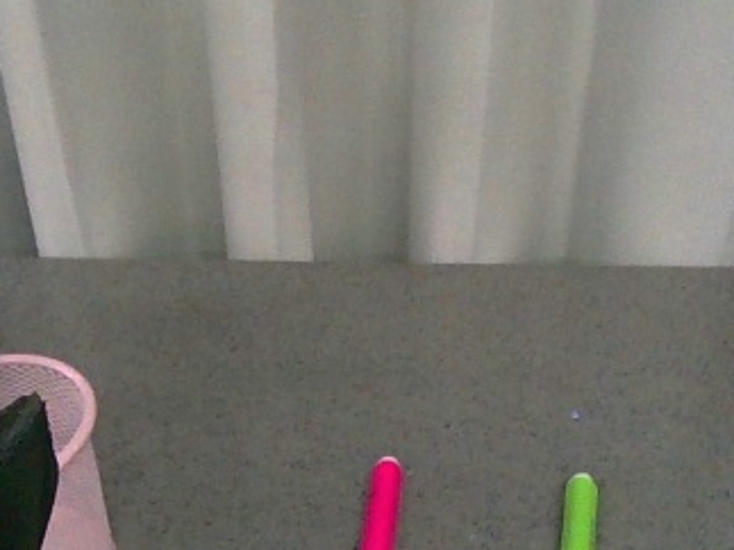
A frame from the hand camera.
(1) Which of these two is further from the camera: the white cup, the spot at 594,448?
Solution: no white cup in this image
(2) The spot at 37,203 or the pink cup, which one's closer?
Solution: pink cup
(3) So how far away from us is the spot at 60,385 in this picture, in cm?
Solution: 36.4
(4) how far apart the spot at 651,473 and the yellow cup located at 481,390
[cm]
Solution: not in this picture
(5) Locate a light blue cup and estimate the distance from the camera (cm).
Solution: can't see any light blue cup
